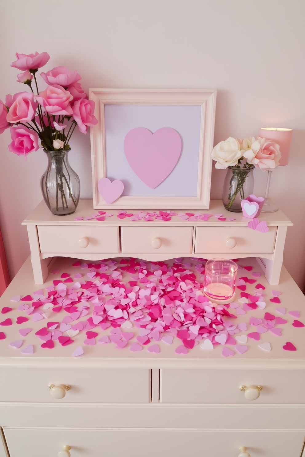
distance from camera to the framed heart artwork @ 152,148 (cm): 104.8
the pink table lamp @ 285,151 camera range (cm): 102.3
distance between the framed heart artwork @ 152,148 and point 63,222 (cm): 27.0
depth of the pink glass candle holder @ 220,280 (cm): 102.0
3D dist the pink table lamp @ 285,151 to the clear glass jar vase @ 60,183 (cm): 52.0
